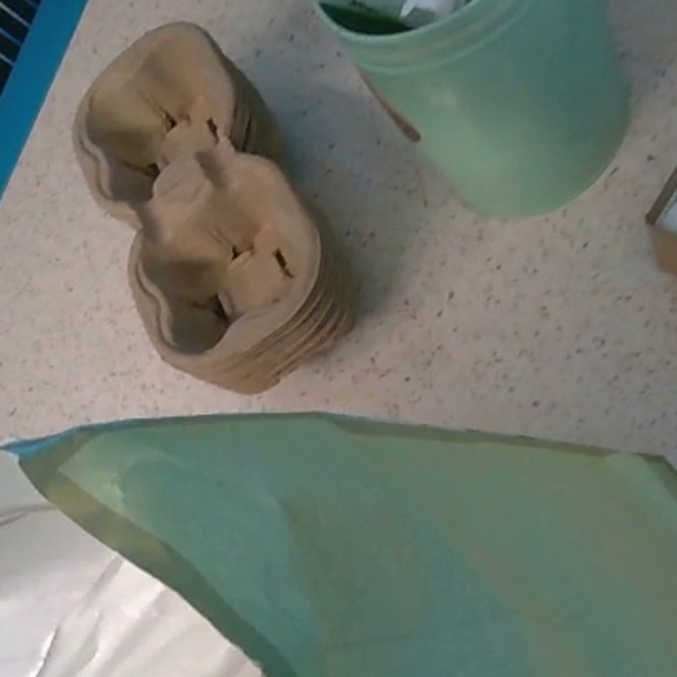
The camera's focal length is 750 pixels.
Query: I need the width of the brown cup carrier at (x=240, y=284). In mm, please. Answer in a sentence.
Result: My estimate is 106 mm.
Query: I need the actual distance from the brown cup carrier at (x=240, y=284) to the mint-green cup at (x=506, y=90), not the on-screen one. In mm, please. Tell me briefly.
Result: Around 179 mm, point to point.
